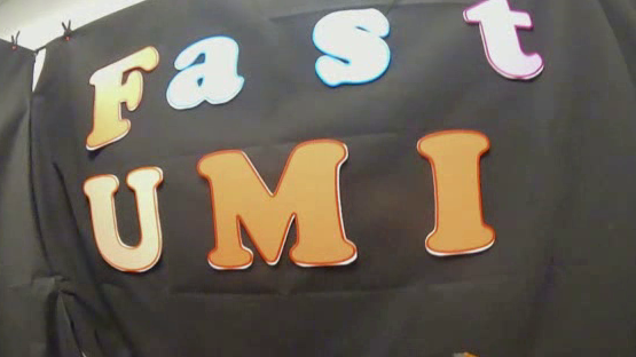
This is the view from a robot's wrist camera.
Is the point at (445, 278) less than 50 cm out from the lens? No
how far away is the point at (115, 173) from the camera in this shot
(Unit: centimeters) 108.1
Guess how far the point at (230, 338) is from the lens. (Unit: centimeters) 95.4
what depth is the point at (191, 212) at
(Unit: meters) 0.996
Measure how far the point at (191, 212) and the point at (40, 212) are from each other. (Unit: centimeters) 68.5
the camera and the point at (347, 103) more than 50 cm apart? Yes
